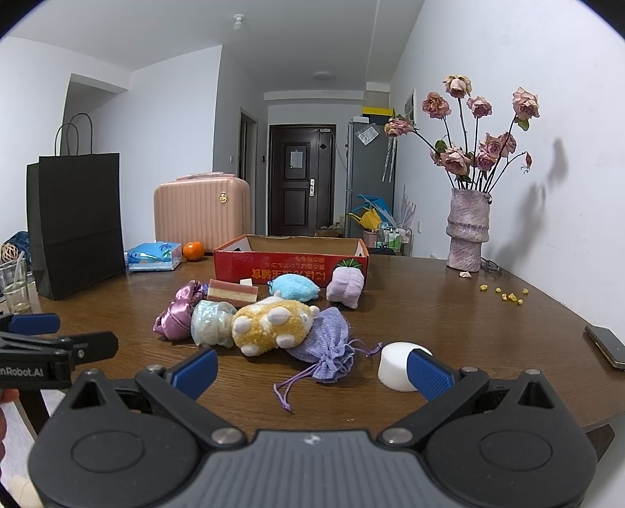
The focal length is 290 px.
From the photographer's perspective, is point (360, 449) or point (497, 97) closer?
point (360, 449)

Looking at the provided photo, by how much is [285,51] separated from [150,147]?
6.389ft

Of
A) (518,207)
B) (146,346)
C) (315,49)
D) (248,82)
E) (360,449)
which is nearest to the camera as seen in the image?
(360,449)

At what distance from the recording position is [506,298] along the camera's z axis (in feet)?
1.820

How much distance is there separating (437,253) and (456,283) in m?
1.055

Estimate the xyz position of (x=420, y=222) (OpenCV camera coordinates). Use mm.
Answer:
(793, -442, 2038)

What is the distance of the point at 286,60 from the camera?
2883 millimetres

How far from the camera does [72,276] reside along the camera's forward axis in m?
0.504

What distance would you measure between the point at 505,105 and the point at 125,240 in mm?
3881

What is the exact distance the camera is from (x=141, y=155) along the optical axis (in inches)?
108.83

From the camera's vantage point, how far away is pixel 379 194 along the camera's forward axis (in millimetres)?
3160

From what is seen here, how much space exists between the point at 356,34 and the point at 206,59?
163.8 centimetres

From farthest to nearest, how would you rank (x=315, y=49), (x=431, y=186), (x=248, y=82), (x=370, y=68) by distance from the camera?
1. (x=248, y=82)
2. (x=370, y=68)
3. (x=315, y=49)
4. (x=431, y=186)

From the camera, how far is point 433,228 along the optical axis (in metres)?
1.736

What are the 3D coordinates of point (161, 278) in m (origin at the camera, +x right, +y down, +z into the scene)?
(-0.361, -0.009, 0.628)

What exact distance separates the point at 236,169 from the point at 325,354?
3682 mm

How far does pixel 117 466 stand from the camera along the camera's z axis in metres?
0.038

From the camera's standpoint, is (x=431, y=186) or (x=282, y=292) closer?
(x=282, y=292)

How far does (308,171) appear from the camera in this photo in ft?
15.668

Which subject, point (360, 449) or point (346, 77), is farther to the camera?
point (346, 77)

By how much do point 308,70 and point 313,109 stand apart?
112.0cm

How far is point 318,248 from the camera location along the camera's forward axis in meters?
0.793

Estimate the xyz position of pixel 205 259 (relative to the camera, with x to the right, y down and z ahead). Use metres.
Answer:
(-0.314, -0.066, 0.808)
